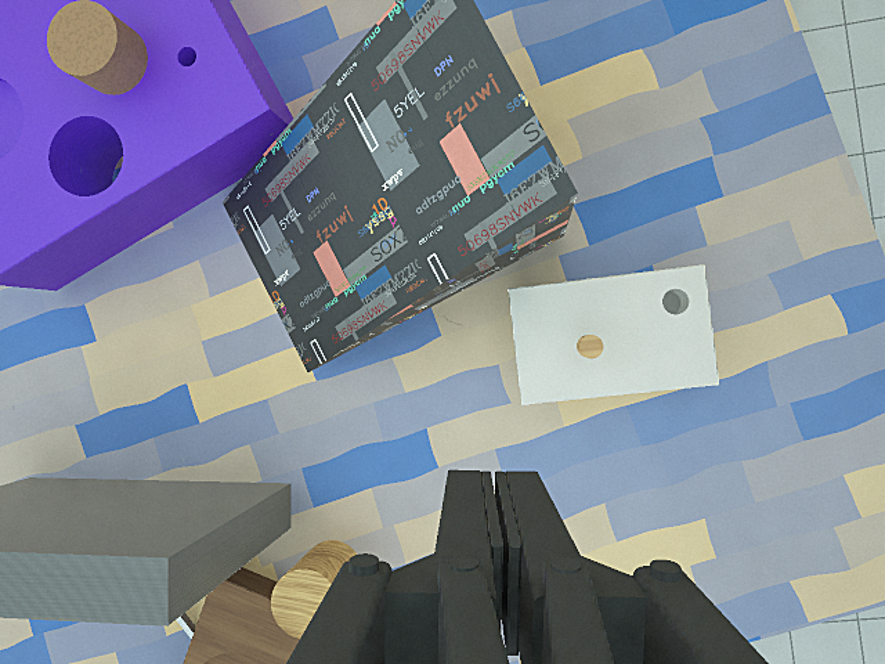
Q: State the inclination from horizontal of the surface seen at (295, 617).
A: 0 deg
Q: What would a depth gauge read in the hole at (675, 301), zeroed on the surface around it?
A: 1.6 cm
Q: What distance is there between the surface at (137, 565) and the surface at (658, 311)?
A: 21.2 cm
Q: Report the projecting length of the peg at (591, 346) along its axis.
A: 1.5 cm
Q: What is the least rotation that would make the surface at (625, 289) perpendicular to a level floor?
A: 90 deg
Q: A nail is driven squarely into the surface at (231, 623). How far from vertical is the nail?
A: 0 deg
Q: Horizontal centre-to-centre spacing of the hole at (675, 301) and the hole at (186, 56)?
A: 22.5 cm
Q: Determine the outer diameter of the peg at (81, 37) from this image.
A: 3.0 cm
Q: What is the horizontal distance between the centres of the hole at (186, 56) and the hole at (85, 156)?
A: 6.0 cm
